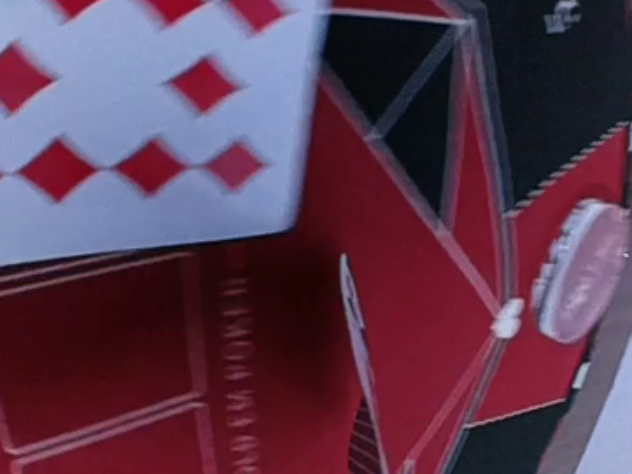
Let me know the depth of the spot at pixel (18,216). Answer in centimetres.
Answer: Approximately 9.2 cm.
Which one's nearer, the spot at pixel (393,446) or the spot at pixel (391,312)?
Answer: The spot at pixel (391,312).
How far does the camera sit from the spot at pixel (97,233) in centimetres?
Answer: Approximately 10.2 cm.
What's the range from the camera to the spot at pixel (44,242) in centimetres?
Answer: Approximately 9.7 cm.
